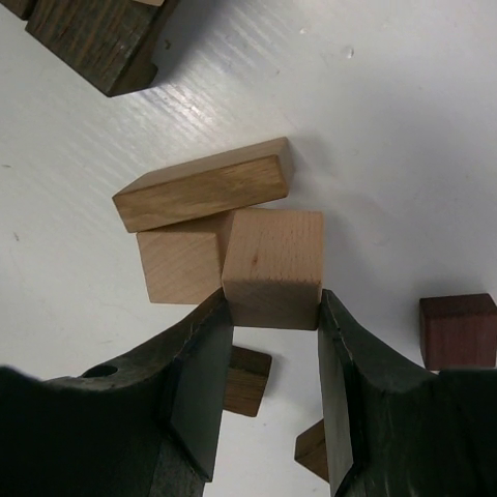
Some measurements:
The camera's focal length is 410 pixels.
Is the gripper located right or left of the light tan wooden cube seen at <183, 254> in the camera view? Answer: right
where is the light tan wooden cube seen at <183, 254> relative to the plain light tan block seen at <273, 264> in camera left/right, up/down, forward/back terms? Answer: left: 3.2 cm, up: 0.3 cm, forward: 1.8 cm
